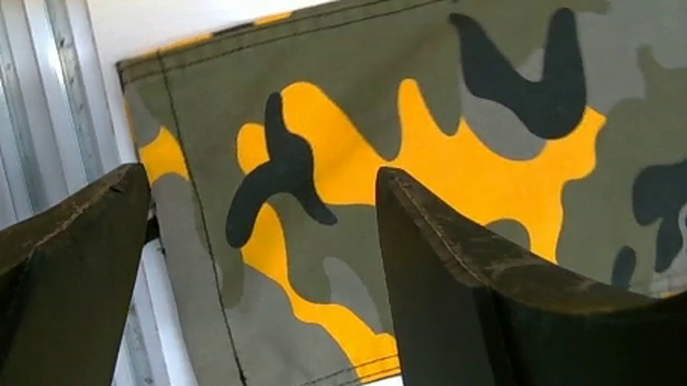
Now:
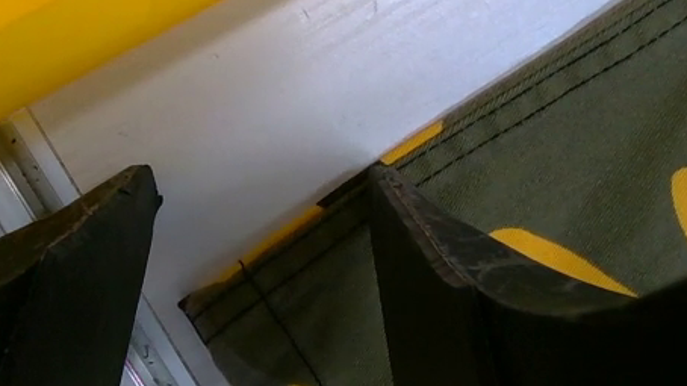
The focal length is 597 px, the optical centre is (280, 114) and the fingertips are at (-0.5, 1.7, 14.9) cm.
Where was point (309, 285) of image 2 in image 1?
[192, 72]
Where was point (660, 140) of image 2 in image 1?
[401, 60]
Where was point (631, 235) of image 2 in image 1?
[372, 107]
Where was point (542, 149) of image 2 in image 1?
[340, 45]
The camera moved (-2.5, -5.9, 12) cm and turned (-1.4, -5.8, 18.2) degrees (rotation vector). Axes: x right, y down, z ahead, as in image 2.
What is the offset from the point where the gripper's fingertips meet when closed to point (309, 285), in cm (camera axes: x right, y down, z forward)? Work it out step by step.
Match in image 1: (192, 72)
Lens distortion: small
Corrected for the turn = (192, 72) rotated by (1.4, 5.8, -18.2) degrees = (241, 78)
Disparity in y = 78 - 285 = -207 px
Pixels from centre = 78 - 114 = -36 px
Depth = (focal length · move down - pixels from centre · move ahead) / disparity = (597 · (-5.9) - (-36) · 12) / (-207) = (-3522.3 - (-432)) / (-207) = -3090.3 / (-207) = 14.9 cm
Right of the camera = (x - centre x) · depth / focal length = (309 - 280) · 14.9 / 597 = 0.7 cm
Down from the camera = (y - centre y) · depth / focal length = (285 - 114) · 14.9 / 597 = 4.3 cm
Offset = (right, down, depth) - fingertips = (0.7, 4.3, 14.9) - (-0.5, 1.7, 14.9) = (1.2, 2.6, 0.0) cm
Between the fingers? maybe
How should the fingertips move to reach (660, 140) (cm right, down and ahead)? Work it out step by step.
Match in image 1: (401, 60)
Lens distortion: small
Corrected for the turn = (401, 60) rotated by (1.4, 5.8, -18.2) degrees = (439, -2)
Disparity in x = 439 - 660 = -221 px
Pixels from centre = 439 - 280 = 159 px
Depth = (focal length · move right - pixels from centre · move ahead) / disparity = (597 · (-2.5) - 159 · 12) / (-221) = (-1492.5 - 1908) / (-221) = -3400.5 / (-221) = 15.4 cm
Right of the camera = (x - centre x) · depth / focal length = (660 - 280) · 15.4 / 597 = 9.8 cm
Down from the camera = (y - centre y) · depth / focal length = (140 - 114) · 15.4 / 597 = 0.7 cm
Offset = (right, down, depth) - fingertips = (9.8, 0.7, 15.4) - (-0.5, 1.7, 14.9) = (10.3, -1.0, 0.5) cm
Between the fingers? no
